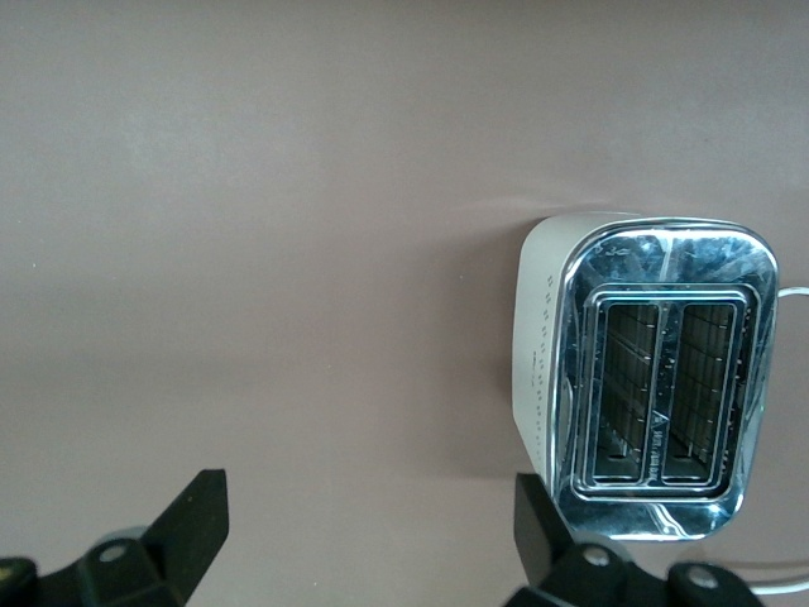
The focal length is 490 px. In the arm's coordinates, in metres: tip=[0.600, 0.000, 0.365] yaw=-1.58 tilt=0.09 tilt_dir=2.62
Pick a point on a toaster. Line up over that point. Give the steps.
Toaster: at (646, 367)
Where the gripper would land: (408, 296)
Error right in the image ≈ 0.179 m
Error up in the image ≈ -0.024 m
Image right, in the arm's axes = (cos(yaw), sin(yaw)) = (cos(-1.58), sin(-1.58)) = (-0.009, -1.000)
Image up, in the arm's axes = (-sin(yaw), cos(yaw)) = (1.000, -0.009)
Move = error right × image right + error up × image up = 0.179 × (-0.009, -1.000) + (-0.024) × (1.000, -0.009) = (-0.026, -0.179) m
New position = tip + move = (0.600, 0.000) + (-0.026, -0.179) = (0.574, -0.179) m
Distance to move = √((-0.026)² + (-0.179)²) = 0.181 m
Lined up to begin with (within 0.02 m)? 0.181 ≥ 0.02, so no
